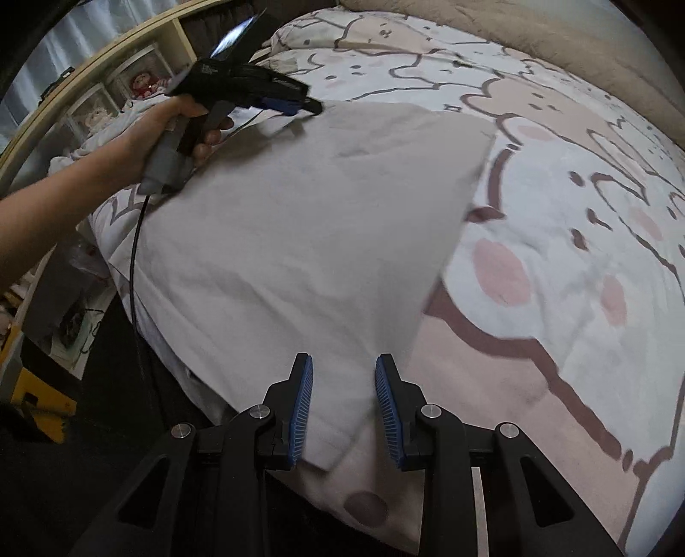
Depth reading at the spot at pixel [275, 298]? I'd estimate 14.5 cm.
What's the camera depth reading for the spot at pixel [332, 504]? Depth: 10.4 cm.
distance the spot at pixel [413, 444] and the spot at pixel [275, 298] I'd say 10.8 cm.
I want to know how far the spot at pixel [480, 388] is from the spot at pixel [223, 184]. Estimated: 25.4 cm.
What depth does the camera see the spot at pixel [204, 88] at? Around 15.2 cm.
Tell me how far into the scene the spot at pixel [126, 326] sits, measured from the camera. Close to 19.0 cm.
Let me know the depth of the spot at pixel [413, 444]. About 6.4 cm.
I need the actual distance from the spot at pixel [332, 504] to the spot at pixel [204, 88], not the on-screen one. Just about 31.3 cm.
